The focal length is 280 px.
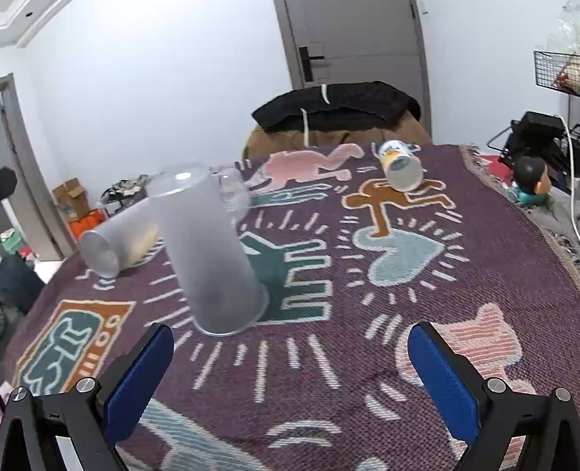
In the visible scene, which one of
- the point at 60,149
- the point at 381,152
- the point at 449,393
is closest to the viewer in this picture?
the point at 449,393

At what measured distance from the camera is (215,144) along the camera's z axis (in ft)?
6.042

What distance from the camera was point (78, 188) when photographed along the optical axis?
2056mm

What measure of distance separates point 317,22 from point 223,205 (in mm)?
1711

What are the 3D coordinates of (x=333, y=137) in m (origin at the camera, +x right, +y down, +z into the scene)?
(0.125, -0.283, 0.771)

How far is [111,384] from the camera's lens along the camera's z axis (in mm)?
62

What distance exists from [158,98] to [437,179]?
6.274 ft

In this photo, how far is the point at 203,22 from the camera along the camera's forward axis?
1363 mm

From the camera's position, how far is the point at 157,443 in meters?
0.159

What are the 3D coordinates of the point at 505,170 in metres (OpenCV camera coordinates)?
(0.425, -0.132, 0.424)

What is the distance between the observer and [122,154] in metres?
1.897

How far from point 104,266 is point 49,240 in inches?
111.19

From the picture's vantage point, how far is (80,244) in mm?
354

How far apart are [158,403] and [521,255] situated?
1.339 ft

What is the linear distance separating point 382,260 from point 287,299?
0.114m

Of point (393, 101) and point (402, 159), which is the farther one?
point (393, 101)

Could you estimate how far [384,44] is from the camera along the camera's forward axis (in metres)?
1.379

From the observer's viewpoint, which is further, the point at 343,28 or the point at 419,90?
the point at 419,90

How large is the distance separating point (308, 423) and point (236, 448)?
57 millimetres

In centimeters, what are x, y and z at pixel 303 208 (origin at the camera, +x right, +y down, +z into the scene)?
(2.1, -4.2, 44.2)

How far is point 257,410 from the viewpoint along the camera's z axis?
0.182m

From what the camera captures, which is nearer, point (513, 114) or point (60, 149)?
point (513, 114)

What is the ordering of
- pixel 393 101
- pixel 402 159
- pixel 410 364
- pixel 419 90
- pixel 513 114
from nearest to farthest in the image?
pixel 410 364, pixel 402 159, pixel 393 101, pixel 513 114, pixel 419 90
